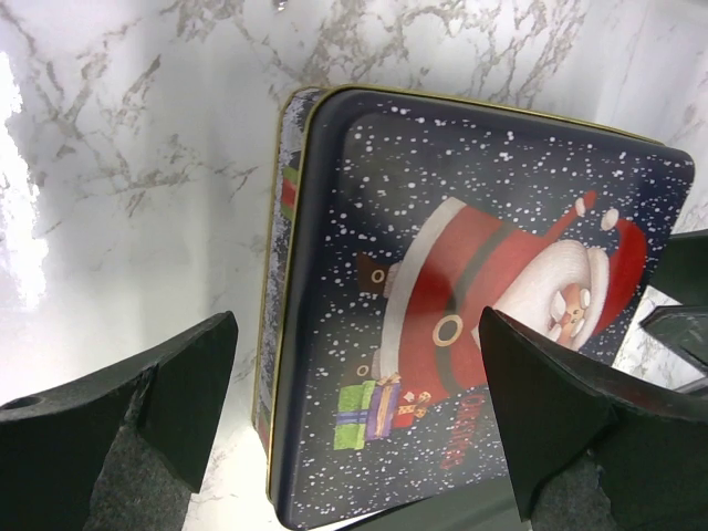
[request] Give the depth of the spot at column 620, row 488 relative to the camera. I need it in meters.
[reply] Roughly 0.069 meters from the viewpoint.
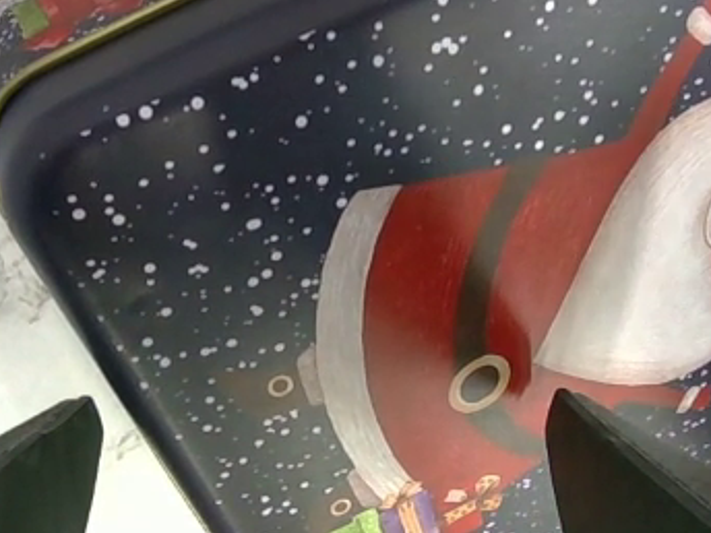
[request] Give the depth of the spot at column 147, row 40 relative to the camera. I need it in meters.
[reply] Roughly 0.099 meters from the viewpoint.
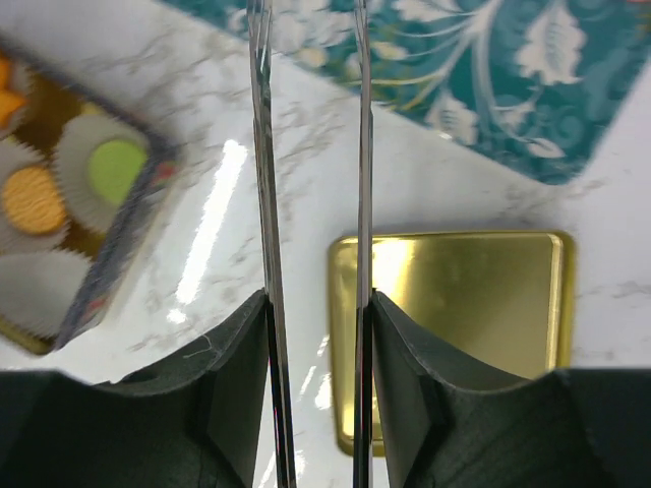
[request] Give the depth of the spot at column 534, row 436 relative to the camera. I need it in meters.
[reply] Roughly 0.039 meters from the viewpoint.
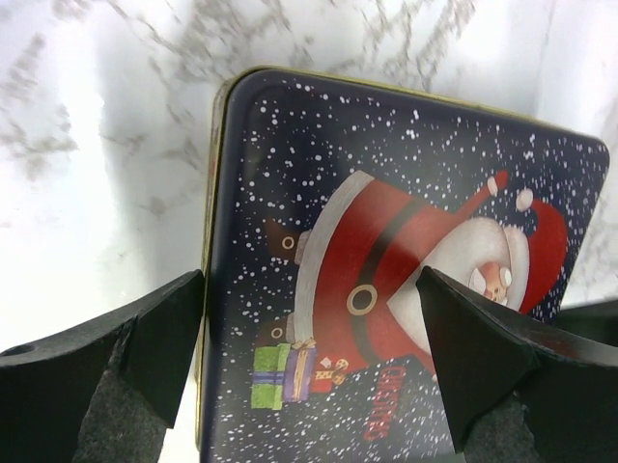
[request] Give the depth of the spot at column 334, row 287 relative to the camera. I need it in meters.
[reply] Roughly 0.138 meters from the viewpoint.
